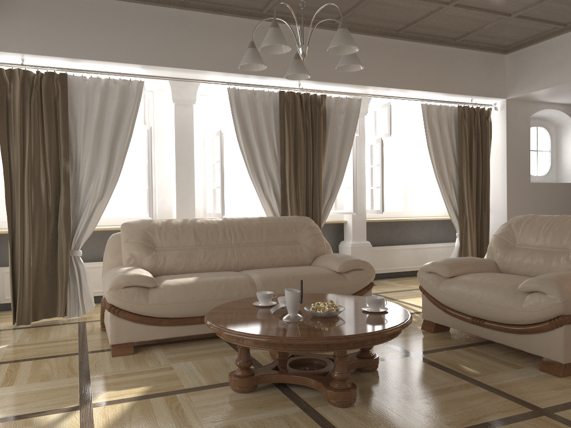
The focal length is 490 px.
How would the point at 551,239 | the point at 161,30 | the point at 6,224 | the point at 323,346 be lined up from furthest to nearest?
1. the point at 6,224
2. the point at 161,30
3. the point at 551,239
4. the point at 323,346

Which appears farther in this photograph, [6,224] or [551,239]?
[6,224]

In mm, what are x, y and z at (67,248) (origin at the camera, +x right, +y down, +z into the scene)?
(-1926, 303, 4374)

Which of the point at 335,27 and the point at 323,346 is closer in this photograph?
the point at 323,346

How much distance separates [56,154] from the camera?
439 cm

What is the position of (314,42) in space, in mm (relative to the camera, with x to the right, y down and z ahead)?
(307, -1804, 5187)

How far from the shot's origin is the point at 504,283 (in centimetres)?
324

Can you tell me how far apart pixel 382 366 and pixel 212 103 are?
3730mm

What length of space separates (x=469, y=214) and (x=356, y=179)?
1.50 m

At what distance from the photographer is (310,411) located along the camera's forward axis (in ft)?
7.86

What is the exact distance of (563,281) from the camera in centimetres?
286

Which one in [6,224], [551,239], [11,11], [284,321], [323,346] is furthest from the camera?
[6,224]

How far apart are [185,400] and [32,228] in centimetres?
253

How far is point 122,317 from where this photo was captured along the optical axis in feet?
10.9

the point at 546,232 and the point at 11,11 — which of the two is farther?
the point at 11,11

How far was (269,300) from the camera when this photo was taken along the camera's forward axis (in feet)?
9.84

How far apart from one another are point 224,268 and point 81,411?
1.84 metres

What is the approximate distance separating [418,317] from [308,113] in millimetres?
2389

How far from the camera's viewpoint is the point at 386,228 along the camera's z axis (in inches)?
261

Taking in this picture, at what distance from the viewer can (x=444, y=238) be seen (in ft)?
23.0

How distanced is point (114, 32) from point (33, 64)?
79 centimetres

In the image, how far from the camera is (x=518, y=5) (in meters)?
4.79

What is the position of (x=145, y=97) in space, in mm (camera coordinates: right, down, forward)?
(-1458, -1214, 5162)
